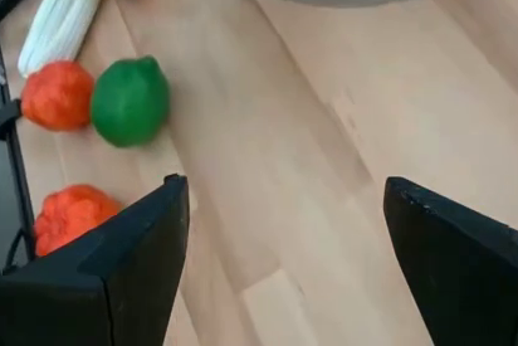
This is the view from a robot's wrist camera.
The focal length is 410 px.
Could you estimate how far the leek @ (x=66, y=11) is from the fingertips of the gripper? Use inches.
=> The gap from the gripper tips to the leek @ (x=66, y=11) is around 18 inches.
